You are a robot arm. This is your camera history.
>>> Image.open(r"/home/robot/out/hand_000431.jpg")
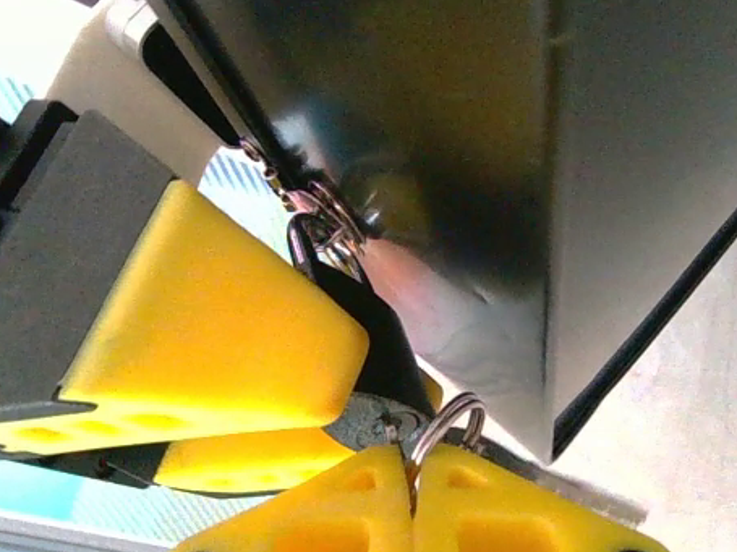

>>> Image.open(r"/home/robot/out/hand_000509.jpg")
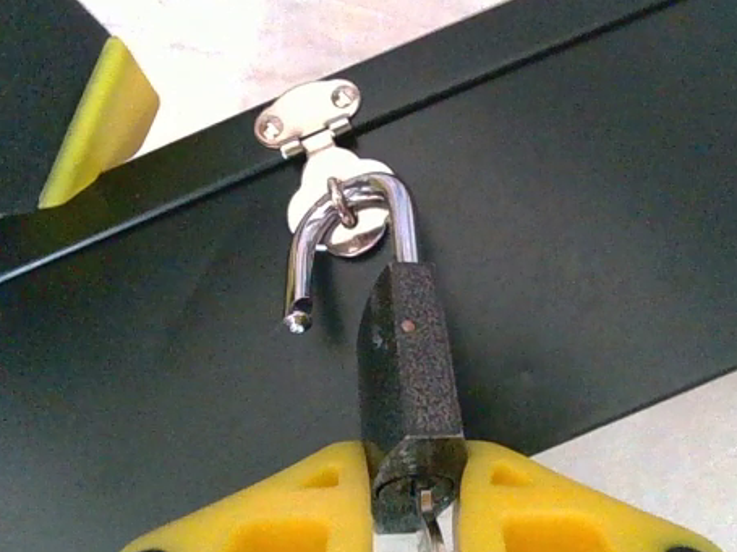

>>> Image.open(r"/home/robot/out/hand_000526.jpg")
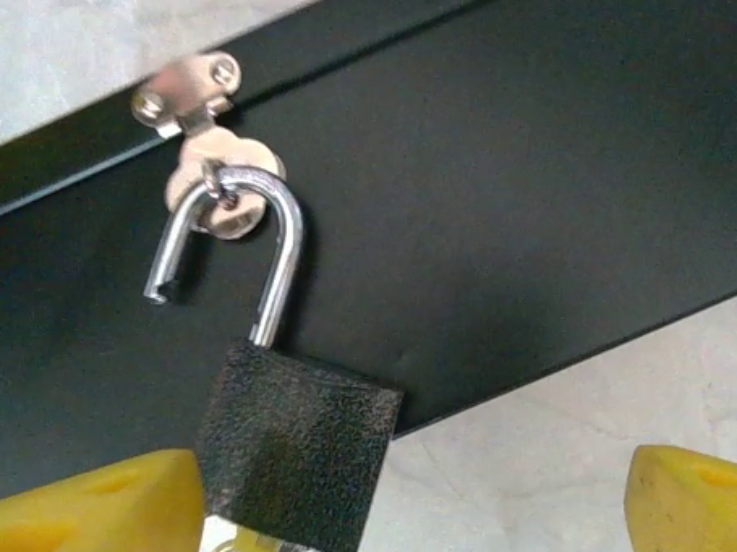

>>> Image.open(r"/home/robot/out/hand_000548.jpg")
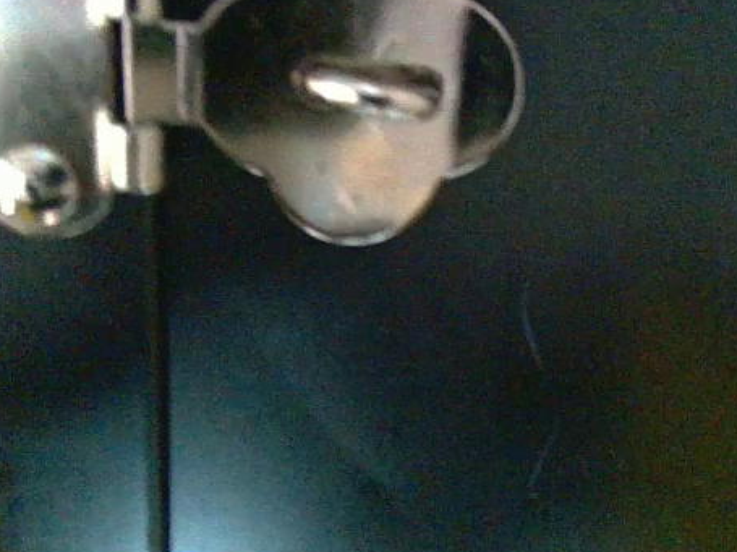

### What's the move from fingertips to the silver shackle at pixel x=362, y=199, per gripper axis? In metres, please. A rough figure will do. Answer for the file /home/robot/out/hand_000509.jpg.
0.01 to the left / 0.03 up / 0.05 forward

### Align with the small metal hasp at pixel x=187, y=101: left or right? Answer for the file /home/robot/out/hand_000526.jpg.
left

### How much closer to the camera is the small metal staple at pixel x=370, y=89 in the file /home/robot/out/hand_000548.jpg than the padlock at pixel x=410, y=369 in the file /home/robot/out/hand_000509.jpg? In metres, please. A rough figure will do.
0.03

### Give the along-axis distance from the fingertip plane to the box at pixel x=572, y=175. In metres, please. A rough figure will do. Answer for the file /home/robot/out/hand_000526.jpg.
0.05

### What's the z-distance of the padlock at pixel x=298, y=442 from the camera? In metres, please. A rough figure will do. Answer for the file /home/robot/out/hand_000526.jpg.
0.11

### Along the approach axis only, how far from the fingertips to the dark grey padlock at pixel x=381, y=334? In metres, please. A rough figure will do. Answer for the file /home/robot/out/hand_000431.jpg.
0.02

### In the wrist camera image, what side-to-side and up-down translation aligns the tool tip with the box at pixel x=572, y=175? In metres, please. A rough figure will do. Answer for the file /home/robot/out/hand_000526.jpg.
0.03 to the right / 0.03 up

